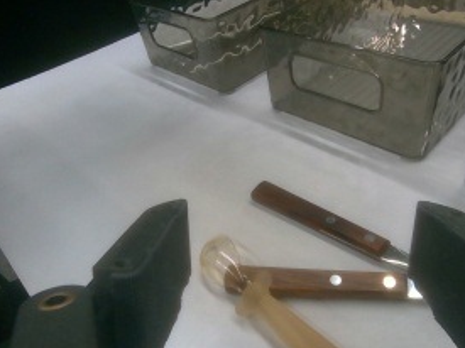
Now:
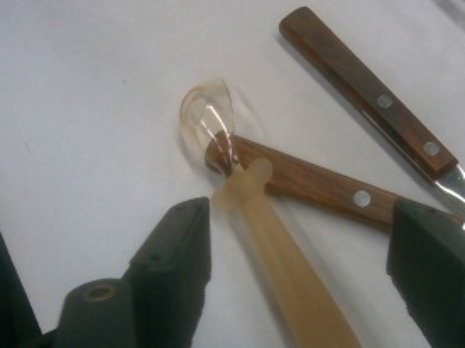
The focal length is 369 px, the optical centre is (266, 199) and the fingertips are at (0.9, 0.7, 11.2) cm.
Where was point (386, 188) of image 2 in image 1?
[350, 269]
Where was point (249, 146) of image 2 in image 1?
[252, 269]
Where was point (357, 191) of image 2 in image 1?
[331, 276]
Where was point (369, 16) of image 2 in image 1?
[306, 176]
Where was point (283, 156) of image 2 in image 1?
[276, 268]
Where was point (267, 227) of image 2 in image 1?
[278, 313]
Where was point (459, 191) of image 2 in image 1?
[398, 259]
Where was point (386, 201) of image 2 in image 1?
[353, 276]
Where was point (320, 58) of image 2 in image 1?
[282, 206]
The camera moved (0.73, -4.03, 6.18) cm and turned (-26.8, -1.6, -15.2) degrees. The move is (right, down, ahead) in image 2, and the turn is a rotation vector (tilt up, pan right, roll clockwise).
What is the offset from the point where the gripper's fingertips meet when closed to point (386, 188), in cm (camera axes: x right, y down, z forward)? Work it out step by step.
In image 1: (350, 269)
Lens distortion: small
Corrected for the turn = (350, 269) rotated by (26.8, 1.6, 15.2) degrees = (363, 117)
Disparity in y = 117 − 188 = -71 px
Pixels from centre = 117 − 199 = -82 px
Depth = (focal length × move down − pixels from centre × move ahead) ÷ disparity = (369 × (-4.03) − (-82) × 6.18) ÷ (-71) = (-1487.07 − (-506.76)) ÷ (-71) = -980.31 ÷ (-71) = 13.8 cm
Right of the camera = (x − centre x) × depth ÷ focal length = (386 − 266) × 13.8 ÷ 369 = 4.5 cm
Down from the camera = (y − centre y) × depth ÷ focal length = (188 − 199) × 13.8 ÷ 369 = -0.4 cm
Offset = (right, down, depth) − fingertips = (4.5, -0.4, 13.8) − (0.9, 0.7, 11.2) = (3.6, -1.1, 2.6) cm
If I closed now, would that point be between the fingertips? no
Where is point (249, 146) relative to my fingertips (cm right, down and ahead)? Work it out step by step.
In image 1: (252, 269)
Lens distortion: small
Corrected for the turn = (252, 269) rotated by (26.8, 1.6, 15.2) degrees = (267, 90)
Disparity in y = 90 − 146 = -56 px
Pixels from centre = 90 − 199 = -109 px
Depth = (focal length × move down − pixels from centre × move ahead) ÷ disparity = (369 × (-4.03) − (-109) × 6.18) ÷ (-56) = (-1487.07 − (-673.62)) ÷ (-56) = -813.45 ÷ (-56) = 14.5 cm
Right of the camera = (x − centre x) × depth ÷ focal length = (249 − 266) × 14.5 ÷ 369 = -0.7 cm
Down from the camera = (y − centre y) × depth ÷ focal length = (146 − 199) × 14.5 ÷ 369 = -2.1 cm
Offset = (right, down, depth) − fingertips = (-0.7, -2.1, 14.5) − (0.9, 0.7, 11.2) = (-1.6, -2.8, 3.3) cm
If I closed now, would that point be between the fingertips? no
